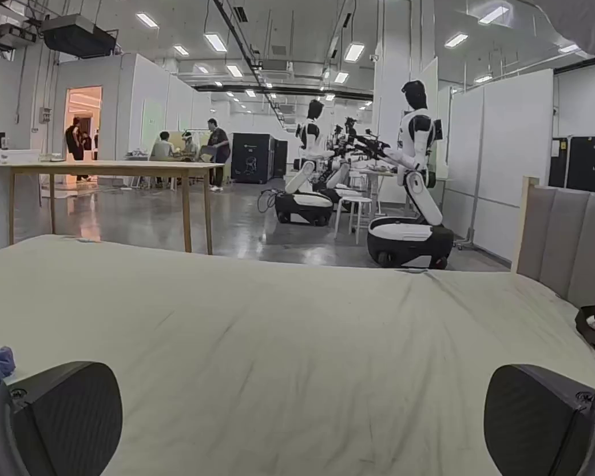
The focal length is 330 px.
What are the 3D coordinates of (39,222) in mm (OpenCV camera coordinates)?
(-2396, -96, 2401)

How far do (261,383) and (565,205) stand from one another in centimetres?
102.0

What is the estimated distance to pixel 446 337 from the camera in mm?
660

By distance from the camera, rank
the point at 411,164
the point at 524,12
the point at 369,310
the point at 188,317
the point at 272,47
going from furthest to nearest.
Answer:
1. the point at 272,47
2. the point at 524,12
3. the point at 411,164
4. the point at 369,310
5. the point at 188,317

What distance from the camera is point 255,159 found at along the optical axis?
773.6 centimetres

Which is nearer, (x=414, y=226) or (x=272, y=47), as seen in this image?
(x=414, y=226)

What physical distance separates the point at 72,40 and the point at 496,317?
25.923ft

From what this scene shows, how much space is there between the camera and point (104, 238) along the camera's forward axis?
9.965 ft

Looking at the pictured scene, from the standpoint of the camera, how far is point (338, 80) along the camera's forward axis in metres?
7.580

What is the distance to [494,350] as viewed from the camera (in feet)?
1.929

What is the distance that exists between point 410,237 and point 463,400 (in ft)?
6.937

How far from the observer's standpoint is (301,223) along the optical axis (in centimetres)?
412.1

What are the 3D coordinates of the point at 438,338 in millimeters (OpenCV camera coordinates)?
(307, 225, 653)

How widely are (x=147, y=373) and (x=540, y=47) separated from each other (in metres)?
10.002

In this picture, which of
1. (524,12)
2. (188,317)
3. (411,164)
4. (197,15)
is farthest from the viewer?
(197,15)

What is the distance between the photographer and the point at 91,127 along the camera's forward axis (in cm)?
649.8

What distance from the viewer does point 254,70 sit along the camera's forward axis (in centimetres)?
770.0

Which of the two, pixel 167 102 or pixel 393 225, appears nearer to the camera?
pixel 393 225

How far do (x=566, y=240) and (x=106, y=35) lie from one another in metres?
8.112

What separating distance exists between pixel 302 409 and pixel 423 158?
2301mm

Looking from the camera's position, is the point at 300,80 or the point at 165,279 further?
the point at 300,80

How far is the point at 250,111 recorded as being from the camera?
7.858 metres

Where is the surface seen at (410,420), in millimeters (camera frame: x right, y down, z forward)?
(164, 273, 416)
